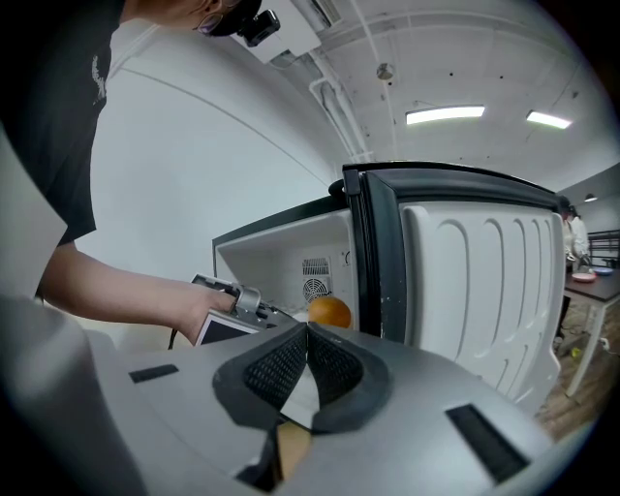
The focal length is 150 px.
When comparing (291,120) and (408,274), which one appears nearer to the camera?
(408,274)

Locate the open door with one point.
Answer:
(475, 280)

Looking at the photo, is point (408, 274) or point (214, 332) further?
point (214, 332)

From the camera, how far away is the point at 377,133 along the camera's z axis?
2.27 meters

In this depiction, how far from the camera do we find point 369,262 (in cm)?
10.0

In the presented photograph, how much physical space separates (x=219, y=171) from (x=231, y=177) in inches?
2.84

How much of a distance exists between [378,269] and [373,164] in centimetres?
8.0

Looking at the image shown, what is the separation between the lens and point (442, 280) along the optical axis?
90 millimetres

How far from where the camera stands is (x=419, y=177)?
0.09 m

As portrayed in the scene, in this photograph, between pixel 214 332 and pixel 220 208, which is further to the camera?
pixel 220 208

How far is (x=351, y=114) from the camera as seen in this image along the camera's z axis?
50.37 inches

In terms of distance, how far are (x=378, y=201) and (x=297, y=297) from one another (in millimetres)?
398

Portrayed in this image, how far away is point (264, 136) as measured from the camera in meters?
0.92

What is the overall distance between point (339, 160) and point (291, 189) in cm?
188.8

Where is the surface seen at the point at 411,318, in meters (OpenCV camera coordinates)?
(0.075, 0.052, 0.090)

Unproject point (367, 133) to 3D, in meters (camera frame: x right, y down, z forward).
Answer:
(1.119, -2.252, 2.315)

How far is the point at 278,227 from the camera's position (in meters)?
0.21

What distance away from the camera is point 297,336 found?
92mm
